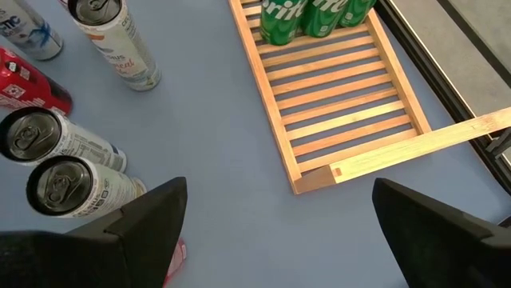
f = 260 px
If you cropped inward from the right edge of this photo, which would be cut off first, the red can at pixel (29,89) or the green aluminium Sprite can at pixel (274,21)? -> the green aluminium Sprite can
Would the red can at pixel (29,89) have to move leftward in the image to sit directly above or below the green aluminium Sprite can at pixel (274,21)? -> no
